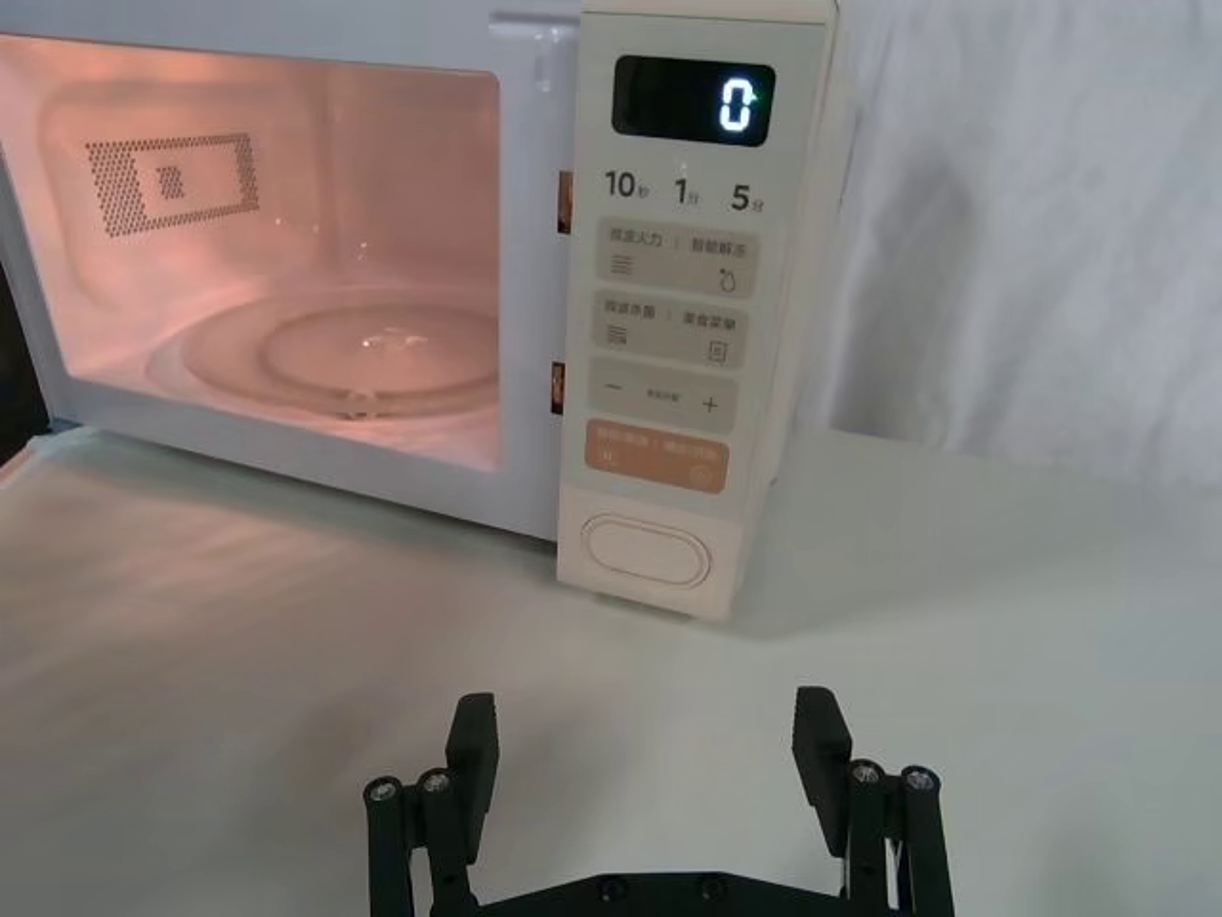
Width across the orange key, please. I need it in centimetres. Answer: 2.1
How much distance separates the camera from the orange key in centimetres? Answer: 30.2
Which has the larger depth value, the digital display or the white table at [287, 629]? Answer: white table
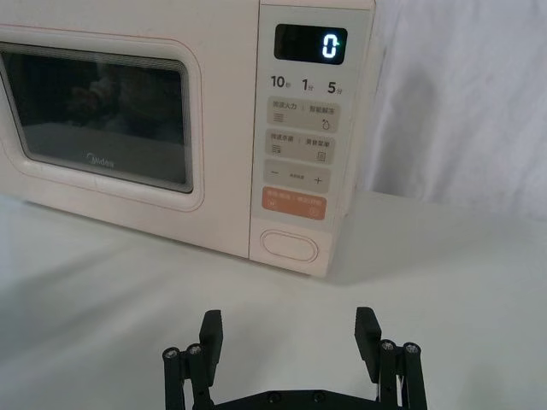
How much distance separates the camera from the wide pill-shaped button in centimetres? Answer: 32.2
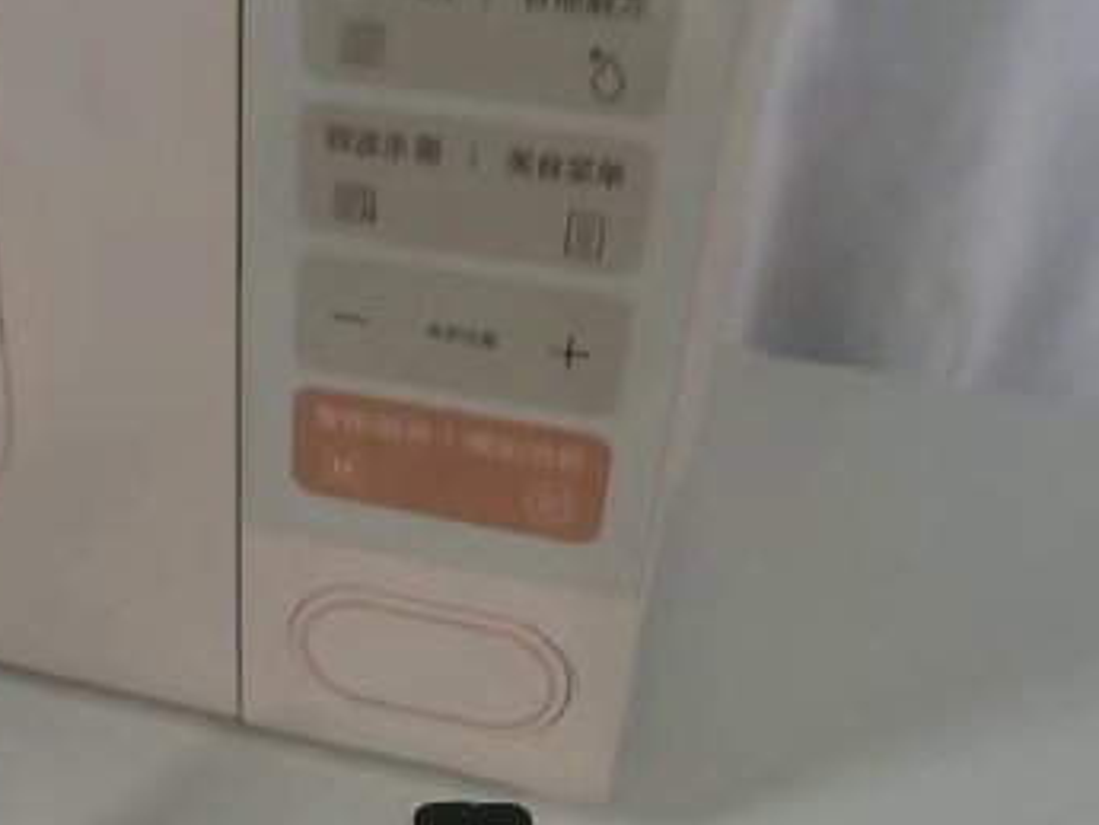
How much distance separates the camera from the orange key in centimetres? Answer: 22.9
